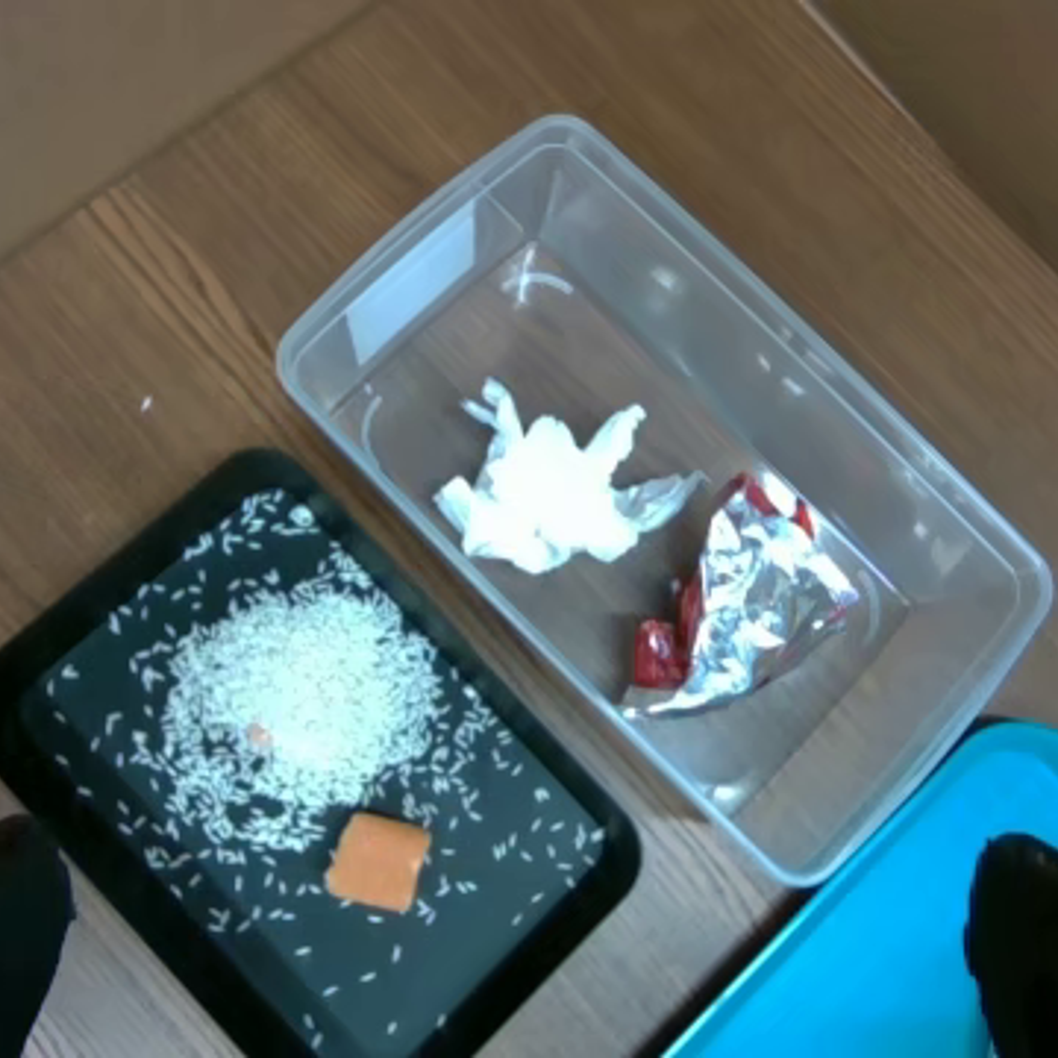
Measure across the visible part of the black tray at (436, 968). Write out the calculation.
Real size ~ 19.8 cm
Edges: (143, 936), (463, 642)
Apparent size = sqrt((463 - 143)**2 + (936 - 642)**2) = 435 px
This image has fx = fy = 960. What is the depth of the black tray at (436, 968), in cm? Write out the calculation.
Distance = focal length * real size / apparent size = 960 * 19.8 / 435 = 43.7 cm
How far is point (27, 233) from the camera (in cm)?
48.9
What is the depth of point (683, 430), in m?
0.52
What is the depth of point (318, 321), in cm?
39.8
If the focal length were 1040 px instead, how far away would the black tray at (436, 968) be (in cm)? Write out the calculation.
Distance = focal length * real size / apparent size = 1040 * 19.8 / 435 = 47.3 cm
